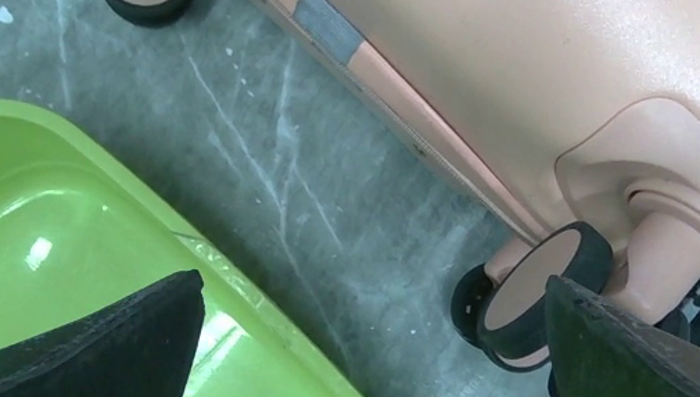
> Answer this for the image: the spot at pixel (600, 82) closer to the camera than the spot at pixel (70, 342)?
no
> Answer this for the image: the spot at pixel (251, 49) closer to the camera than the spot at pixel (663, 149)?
no
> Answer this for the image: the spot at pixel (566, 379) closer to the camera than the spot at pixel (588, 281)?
yes
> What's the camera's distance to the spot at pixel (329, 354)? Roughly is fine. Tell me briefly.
It's 369mm away.
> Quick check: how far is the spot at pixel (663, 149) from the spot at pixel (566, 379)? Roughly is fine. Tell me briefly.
Around 82mm, point to point.
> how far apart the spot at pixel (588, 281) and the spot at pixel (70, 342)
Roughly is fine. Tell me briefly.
~149mm
